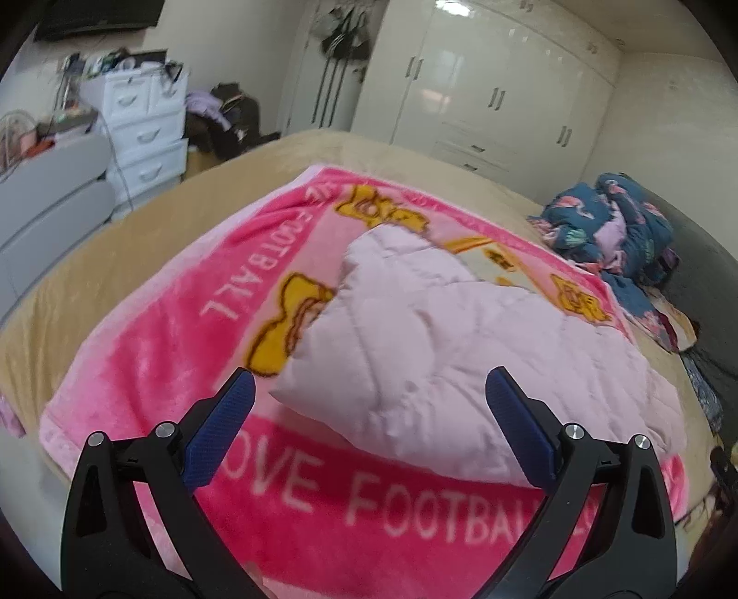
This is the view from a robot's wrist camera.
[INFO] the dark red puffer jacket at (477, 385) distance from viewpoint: dark red puffer jacket not found
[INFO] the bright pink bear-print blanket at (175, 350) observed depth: 23.7 cm
